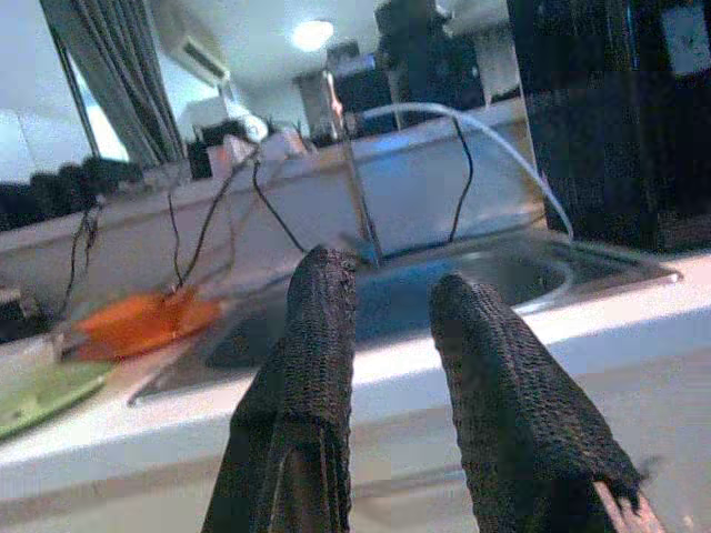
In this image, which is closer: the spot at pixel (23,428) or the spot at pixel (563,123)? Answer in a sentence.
Comparing how far the spot at pixel (23,428) and the spot at pixel (563,123) are from the camera, the nearer is the spot at pixel (23,428).
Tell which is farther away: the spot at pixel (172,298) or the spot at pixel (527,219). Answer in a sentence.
Of the spot at pixel (172,298) and the spot at pixel (527,219), the more distant from the viewpoint is the spot at pixel (527,219).
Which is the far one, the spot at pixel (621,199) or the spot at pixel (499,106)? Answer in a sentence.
Out of the spot at pixel (621,199) and the spot at pixel (499,106), the one further from the camera is the spot at pixel (499,106).
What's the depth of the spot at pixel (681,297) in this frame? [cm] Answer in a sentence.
The spot at pixel (681,297) has a depth from the camera of 35.6 centimetres.
